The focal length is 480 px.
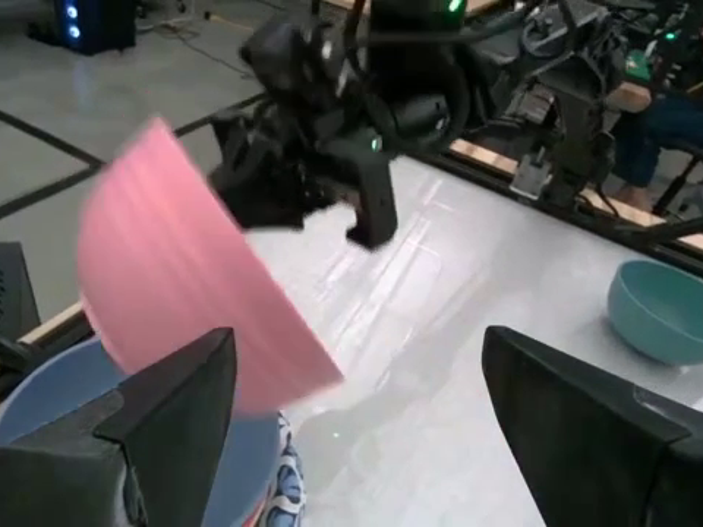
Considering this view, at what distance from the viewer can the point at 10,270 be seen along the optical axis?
72.3cm

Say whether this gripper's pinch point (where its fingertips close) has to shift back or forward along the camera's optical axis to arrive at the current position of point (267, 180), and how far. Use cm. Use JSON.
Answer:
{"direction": "forward", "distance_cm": 16.5}

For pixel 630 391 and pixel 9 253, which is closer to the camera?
pixel 630 391

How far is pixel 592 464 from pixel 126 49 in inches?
127.98

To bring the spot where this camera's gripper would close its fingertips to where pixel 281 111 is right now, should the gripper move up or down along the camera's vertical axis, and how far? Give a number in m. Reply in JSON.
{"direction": "up", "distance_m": 0.105}

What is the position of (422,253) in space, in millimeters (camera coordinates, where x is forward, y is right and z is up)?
(659, 96, 13)

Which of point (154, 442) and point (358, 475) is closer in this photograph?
point (154, 442)

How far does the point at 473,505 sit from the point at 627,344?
1.102 ft

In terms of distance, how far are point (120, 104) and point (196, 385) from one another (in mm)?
2465

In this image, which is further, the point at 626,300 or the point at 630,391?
the point at 626,300

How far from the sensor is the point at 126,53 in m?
2.65

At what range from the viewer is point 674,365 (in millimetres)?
586

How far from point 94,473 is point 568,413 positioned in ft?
0.23

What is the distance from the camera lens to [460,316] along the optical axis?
1.893 feet

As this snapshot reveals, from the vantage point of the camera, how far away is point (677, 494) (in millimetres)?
59

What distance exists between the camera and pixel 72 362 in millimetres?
290

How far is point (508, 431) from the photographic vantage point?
9.8 centimetres

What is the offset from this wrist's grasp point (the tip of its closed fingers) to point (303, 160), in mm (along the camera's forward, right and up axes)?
(162, -29, 79)

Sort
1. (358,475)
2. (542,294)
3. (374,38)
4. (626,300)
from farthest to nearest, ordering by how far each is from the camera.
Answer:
(542,294) → (626,300) → (358,475) → (374,38)

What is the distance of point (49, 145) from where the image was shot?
1777mm

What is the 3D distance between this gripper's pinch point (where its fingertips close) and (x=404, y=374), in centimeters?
39.2

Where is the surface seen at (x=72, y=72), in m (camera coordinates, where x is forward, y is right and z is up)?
(2.307, -1.420, 0.974)

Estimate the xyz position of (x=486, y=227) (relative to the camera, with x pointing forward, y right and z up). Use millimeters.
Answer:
(752, 208, 55)

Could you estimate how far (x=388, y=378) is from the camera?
47.8cm

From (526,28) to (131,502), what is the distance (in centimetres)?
36.1

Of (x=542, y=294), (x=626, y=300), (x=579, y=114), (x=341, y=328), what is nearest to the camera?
(x=341, y=328)

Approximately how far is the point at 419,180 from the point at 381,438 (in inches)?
19.96
